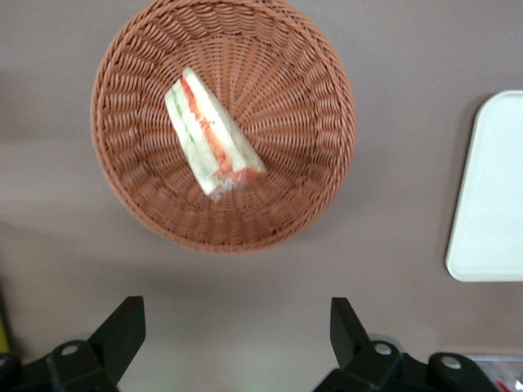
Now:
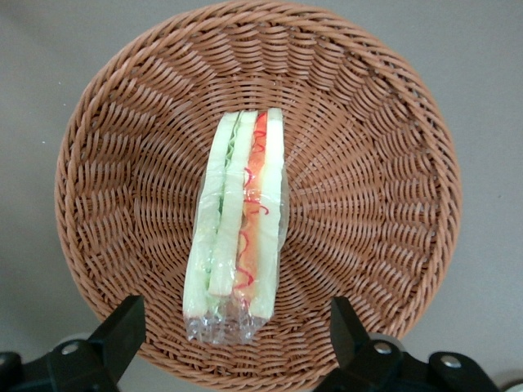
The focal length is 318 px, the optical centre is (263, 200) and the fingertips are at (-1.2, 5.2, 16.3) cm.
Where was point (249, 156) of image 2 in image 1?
[188, 103]
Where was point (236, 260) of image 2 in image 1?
[214, 155]
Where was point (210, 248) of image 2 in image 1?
[199, 159]
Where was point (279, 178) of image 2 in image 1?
[209, 101]
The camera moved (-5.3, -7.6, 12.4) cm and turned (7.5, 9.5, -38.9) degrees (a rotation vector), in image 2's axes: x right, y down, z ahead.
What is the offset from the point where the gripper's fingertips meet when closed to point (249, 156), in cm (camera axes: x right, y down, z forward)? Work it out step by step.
In image 1: (188, 103)
Lens distortion: small
Without the rotation = (188, 103) rotated by (-7.5, -9.5, 38.9) degrees = (203, 99)
Disparity in y = 99 - 156 = -57 px
Pixels from centre = 99 - 200 = -101 px
Depth = (focal length · move down - pixels from centre · move ahead) / disparity = (318 · (-7.6) - (-101) · 12.4) / (-57) = (-2416.8 - (-1252.4)) / (-57) = -1164.4 / (-57) = 20.4 cm
Right of the camera = (x - centre x) · depth / focal length = (249 - 263) · 20.4 / 318 = -0.9 cm
Down from the camera = (y - centre y) · depth / focal length = (156 - 200) · 20.4 / 318 = -2.8 cm
From the fingertips = (right, down, depth) - fingertips = (-0.9, -2.8, 20.4) - (-1.2, 5.2, 16.3) = (0.3, -8.0, 4.1) cm
Between the fingers? no
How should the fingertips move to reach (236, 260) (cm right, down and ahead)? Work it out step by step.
In image 1: (214, 155)
Lens distortion: small
Without the rotation = (214, 155) rotated by (-7.5, -9.5, 38.9) degrees = (190, 155)
Disparity in y = 155 - 260 = -105 px
Pixels from centre = 155 - 200 = -45 px
Depth = (focal length · move down - pixels from centre · move ahead) / disparity = (318 · (-7.6) - (-45) · 12.4) / (-105) = (-2416.8 - (-558)) / (-105) = -1858.8 / (-105) = 17.7 cm
Right of the camera = (x - centre x) · depth / focal length = (236 - 263) · 17.7 / 318 = -1.5 cm
Down from the camera = (y - centre y) · depth / focal length = (260 - 200) · 17.7 / 318 = 3.3 cm
From the fingertips = (right, down, depth) - fingertips = (-1.5, 3.3, 17.7) - (-1.2, 5.2, 16.3) = (-0.3, -1.9, 1.4) cm
Between the fingers? no
